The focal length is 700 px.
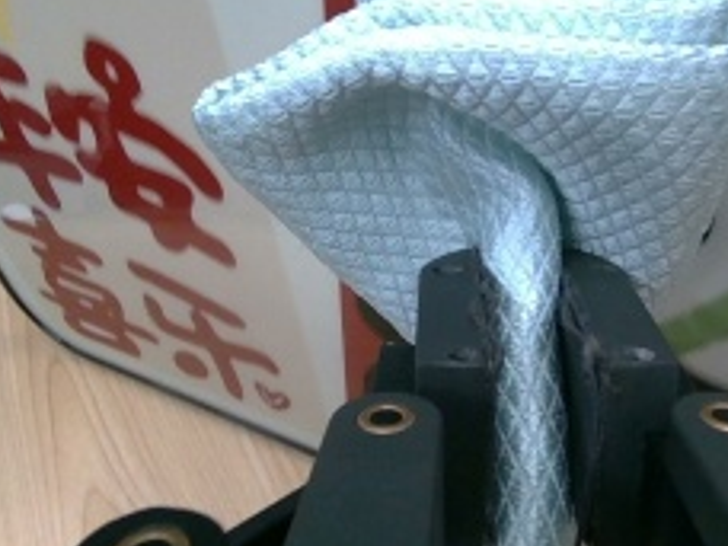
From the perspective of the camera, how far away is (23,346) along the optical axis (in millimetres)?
284

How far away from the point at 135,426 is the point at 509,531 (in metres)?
0.196

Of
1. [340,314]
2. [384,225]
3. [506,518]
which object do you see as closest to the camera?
[506,518]

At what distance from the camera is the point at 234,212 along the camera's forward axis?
15.6 centimetres

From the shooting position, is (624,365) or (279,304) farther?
(279,304)

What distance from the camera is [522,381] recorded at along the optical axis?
8.3 cm

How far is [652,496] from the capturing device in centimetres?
7.3

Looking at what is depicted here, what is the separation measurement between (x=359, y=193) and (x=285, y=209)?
0.039 ft

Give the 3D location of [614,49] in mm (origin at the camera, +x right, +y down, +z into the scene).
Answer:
(28, -25, 74)

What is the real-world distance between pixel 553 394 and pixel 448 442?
1.6 cm

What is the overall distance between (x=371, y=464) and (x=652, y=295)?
0.162 feet

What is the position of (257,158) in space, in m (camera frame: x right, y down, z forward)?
(-0.014, -0.016, 0.098)

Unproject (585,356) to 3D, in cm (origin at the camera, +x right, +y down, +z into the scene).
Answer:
(2.5, 0.9, 7.5)

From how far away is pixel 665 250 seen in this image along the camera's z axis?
8.7 centimetres

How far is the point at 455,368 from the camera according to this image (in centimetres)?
7.4

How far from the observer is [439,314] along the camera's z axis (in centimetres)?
8.3

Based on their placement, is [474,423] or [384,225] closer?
[474,423]

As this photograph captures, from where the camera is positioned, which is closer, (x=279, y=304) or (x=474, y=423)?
(x=474, y=423)

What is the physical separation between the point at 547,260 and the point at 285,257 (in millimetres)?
78

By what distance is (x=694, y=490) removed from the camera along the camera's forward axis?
6.1cm

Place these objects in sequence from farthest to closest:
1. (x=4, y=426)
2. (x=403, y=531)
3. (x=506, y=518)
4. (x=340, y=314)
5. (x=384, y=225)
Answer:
(x=4, y=426)
(x=340, y=314)
(x=384, y=225)
(x=506, y=518)
(x=403, y=531)

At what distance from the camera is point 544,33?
3.09 inches

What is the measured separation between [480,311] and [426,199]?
2.1 centimetres
